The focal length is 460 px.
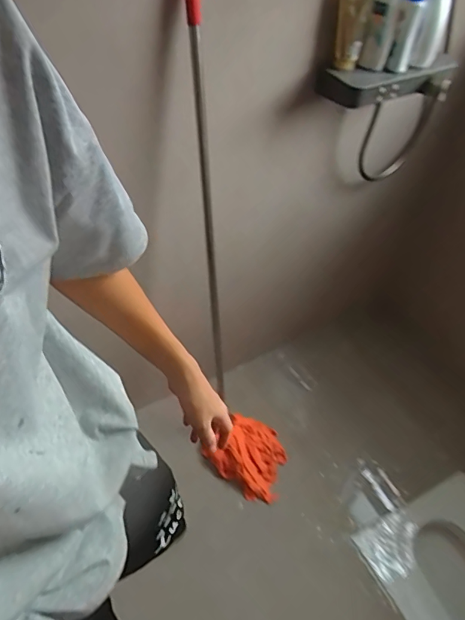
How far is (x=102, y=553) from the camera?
0.471 meters

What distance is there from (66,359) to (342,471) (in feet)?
4.253

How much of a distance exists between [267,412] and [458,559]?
82.6 cm

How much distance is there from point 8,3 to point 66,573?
475mm

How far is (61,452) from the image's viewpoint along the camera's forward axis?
396mm

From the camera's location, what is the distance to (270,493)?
144.8cm

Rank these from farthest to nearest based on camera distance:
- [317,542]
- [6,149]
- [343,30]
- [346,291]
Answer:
1. [346,291]
2. [317,542]
3. [343,30]
4. [6,149]

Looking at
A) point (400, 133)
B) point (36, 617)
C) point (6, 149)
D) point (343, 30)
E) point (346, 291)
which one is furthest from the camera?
point (346, 291)

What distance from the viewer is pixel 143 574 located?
1.284 m

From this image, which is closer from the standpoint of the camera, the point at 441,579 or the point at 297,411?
the point at 441,579

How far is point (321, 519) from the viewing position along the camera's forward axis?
141.2cm

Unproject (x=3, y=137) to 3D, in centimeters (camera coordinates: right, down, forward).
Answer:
(-14.0, -10.5, 28.1)

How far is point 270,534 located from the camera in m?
1.399

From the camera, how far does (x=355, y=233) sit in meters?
2.164

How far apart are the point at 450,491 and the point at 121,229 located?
1.501 metres

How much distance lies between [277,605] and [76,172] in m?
1.366

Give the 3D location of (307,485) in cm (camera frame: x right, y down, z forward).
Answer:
(24.9, 58.2, 148.9)

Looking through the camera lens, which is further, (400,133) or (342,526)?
(342,526)

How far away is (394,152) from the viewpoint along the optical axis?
4.198ft

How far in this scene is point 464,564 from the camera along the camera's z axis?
1.431 m

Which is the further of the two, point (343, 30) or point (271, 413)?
point (271, 413)

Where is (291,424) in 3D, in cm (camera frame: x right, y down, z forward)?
(24.1, 46.8, 184.0)

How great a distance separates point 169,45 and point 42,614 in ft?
2.942
